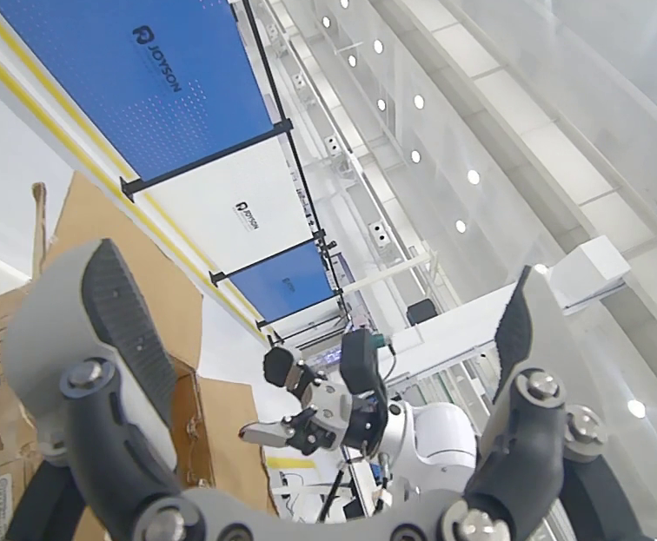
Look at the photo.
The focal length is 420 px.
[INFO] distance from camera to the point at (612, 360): 530.0 cm.
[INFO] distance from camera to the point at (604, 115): 467.8 cm.
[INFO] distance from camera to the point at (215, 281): 373.7 cm.
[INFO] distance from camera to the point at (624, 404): 513.9 cm.
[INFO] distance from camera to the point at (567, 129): 514.7 cm.
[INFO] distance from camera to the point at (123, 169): 251.7 cm.
